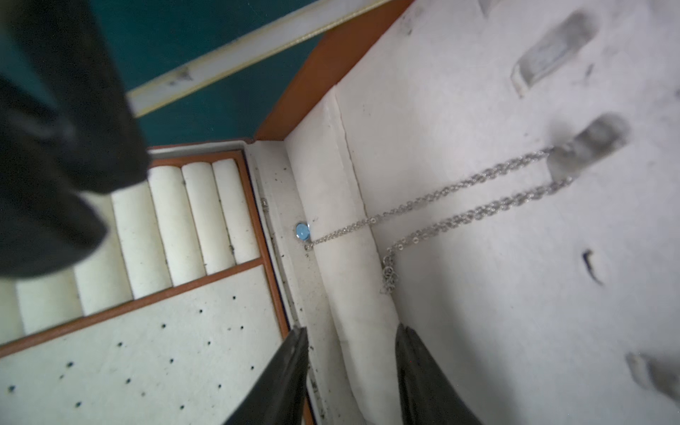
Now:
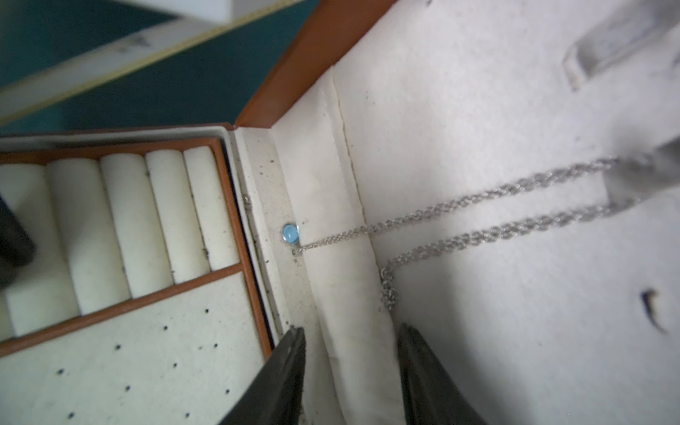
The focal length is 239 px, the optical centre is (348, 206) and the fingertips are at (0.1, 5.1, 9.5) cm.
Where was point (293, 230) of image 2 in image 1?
[305, 228]
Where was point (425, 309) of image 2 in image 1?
[420, 288]
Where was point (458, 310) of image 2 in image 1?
[446, 286]
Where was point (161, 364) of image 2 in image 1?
[198, 341]
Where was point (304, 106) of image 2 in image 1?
[312, 120]
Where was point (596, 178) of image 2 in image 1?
[541, 164]
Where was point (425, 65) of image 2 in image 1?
[409, 82]
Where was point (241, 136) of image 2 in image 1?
[258, 148]
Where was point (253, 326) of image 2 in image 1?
[273, 312]
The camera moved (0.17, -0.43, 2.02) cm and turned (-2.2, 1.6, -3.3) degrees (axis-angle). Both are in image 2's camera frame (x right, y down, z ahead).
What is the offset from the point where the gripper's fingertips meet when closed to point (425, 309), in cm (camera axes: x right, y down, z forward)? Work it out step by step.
Match in image 1: (420, 288)
Lens distortion: small
Without the rotation = (420, 288) rotated by (2.2, -1.6, 3.3) degrees = (407, 281)
Parallax in y = 281 - 309 = -28 px
Pixels from centre = 281 - 206 = 75 px
Depth = (focal length · move down - pixels from centre · move ahead) / parallax = (239 · (-0.43) - 75 · 2.02) / (-28) = (-102.77 - 151.5) / (-28) = -254.27 / (-28) = 9.1 cm
Right of the camera ≈ 3.0 cm
Down from the camera ≈ 3.7 cm
From the fingertips = (right, down, depth) - fingertips = (3.0, 3.7, 9.1) - (0.1, 5.1, 9.5) = (2.9, -1.4, -0.4) cm
Between the fingers? maybe
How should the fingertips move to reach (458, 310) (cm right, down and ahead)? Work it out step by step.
Match in image 1: (446, 286)
Lens distortion: small
Without the rotation = (446, 286) rotated by (2.2, -1.6, 3.3) degrees = (433, 280)
Parallax in y = 280 - 310 = -30 px
Pixels from centre = 280 - 206 = 74 px
Depth = (focal length · move down - pixels from centre · move ahead) / parallax = (239 · (-0.43) - 74 · 2.02) / (-30) = (-102.77 - 149.48) / (-30) = -252.25 / (-30) = 8.4 cm
Right of the camera ≈ 3.9 cm
Down from the camera ≈ 3.4 cm
From the fingertips = (right, down, depth) - fingertips = (3.9, 3.4, 8.4) - (0.1, 5.1, 9.5) = (3.8, -1.7, -1.1) cm
Between the fingers? no
